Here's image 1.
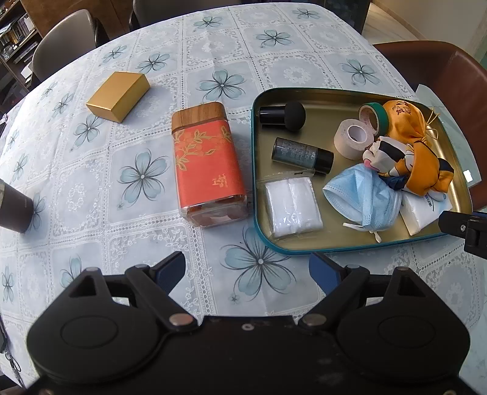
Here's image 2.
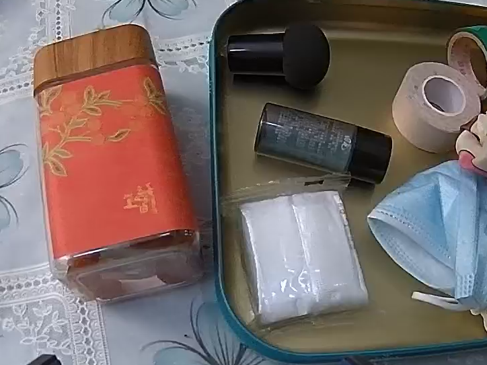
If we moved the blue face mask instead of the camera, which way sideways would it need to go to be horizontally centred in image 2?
left
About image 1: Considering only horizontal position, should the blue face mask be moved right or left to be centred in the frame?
left
